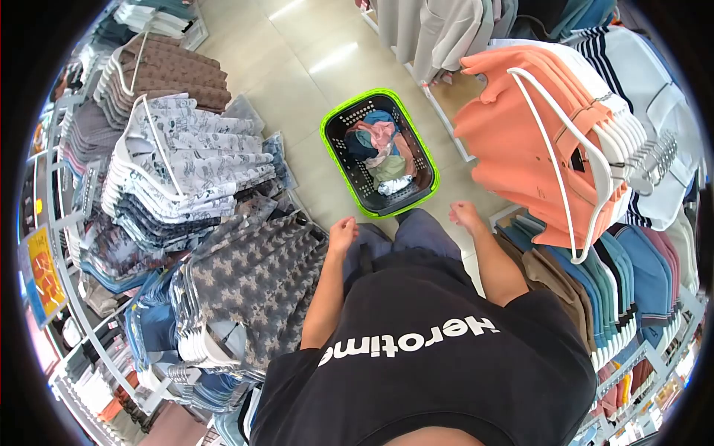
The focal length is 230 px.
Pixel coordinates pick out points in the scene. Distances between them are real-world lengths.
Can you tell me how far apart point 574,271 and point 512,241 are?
0.444m

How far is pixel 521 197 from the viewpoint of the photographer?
59.7 centimetres

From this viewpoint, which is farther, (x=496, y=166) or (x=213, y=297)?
(x=496, y=166)

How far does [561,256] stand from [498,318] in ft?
1.397

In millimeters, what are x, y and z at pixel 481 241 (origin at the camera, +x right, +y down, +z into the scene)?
(283, 9, 517)

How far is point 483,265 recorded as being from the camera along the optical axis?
0.474 m

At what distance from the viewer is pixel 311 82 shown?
4.014ft

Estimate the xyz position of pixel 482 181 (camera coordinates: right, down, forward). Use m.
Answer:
(0.495, -0.246, 0.873)

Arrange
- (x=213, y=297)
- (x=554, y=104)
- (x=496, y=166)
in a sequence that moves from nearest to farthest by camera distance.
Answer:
(x=554, y=104) → (x=213, y=297) → (x=496, y=166)

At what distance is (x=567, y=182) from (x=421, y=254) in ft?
1.233

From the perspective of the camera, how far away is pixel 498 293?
0.393 m

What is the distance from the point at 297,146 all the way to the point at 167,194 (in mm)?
1099

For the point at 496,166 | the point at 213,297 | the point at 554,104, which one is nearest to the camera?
the point at 554,104

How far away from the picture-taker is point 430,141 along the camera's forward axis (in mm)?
1346

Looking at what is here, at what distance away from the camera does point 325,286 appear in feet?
1.661

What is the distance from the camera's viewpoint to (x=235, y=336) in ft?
1.545

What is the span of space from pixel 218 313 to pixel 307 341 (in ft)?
0.810

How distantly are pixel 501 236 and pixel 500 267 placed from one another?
0.610 m

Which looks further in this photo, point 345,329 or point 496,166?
point 496,166

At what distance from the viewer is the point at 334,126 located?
929mm

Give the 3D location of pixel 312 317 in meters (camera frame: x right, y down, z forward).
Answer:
(-0.116, 0.167, 0.451)

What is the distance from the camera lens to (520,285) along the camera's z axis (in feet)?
1.254

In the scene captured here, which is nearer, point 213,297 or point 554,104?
point 554,104
